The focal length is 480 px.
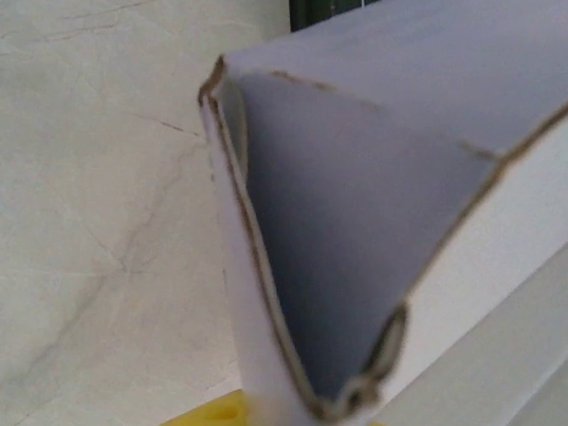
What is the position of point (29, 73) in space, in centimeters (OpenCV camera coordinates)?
(-10.7, -5.9, 20.1)

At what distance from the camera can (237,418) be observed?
0.077m

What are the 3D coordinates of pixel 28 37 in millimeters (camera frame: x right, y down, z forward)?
(-108, -75, 202)

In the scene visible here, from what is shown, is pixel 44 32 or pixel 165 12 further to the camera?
pixel 165 12

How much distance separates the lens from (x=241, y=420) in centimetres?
7.6

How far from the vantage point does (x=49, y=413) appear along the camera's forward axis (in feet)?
0.617

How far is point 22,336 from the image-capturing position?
0.617 feet

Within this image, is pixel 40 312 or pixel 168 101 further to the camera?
pixel 168 101

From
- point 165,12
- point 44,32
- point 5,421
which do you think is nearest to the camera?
point 5,421

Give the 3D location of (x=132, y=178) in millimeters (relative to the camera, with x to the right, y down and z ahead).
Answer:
(-67, -15, 212)

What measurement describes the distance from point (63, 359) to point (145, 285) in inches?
1.77

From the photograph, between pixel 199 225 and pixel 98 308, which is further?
pixel 199 225

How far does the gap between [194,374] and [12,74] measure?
0.150m

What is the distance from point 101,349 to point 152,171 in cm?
8.1

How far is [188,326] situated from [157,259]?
3.3cm

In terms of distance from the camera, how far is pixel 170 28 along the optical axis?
0.226 metres

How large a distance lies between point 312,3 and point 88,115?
0.379ft

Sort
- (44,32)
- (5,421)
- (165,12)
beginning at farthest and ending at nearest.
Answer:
1. (165,12)
2. (44,32)
3. (5,421)

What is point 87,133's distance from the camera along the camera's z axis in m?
0.207

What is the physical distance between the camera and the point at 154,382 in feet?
0.673

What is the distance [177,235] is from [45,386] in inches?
3.27

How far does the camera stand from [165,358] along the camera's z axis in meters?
0.208

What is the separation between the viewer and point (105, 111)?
0.211 m
